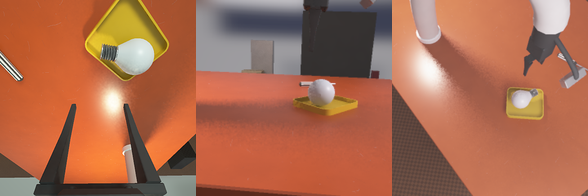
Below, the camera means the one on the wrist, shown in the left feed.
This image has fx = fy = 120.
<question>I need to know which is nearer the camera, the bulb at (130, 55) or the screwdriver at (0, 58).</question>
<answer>The bulb</answer>
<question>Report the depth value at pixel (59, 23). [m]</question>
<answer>0.195 metres</answer>
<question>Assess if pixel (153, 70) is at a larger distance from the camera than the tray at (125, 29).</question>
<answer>Yes</answer>
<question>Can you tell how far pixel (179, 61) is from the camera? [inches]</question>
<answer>9.4 inches</answer>
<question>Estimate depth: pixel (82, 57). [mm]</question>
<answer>235 millimetres</answer>
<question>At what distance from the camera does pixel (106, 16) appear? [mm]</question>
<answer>177 millimetres</answer>
